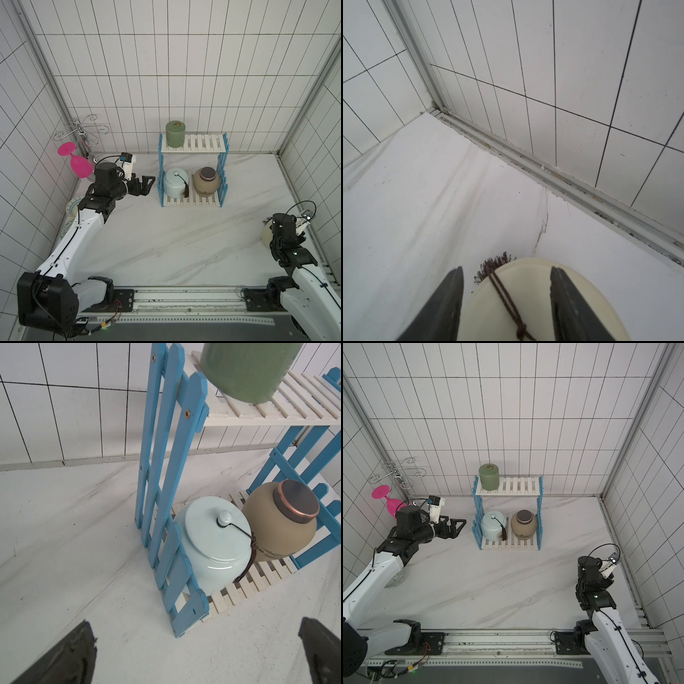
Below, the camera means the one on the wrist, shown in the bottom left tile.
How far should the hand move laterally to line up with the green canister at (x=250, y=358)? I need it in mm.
44 millimetres right
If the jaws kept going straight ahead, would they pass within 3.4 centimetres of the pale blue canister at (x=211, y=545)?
No
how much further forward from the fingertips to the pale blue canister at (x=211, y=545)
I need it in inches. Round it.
6 inches
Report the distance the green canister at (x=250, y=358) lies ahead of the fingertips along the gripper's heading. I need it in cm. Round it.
13 centimetres
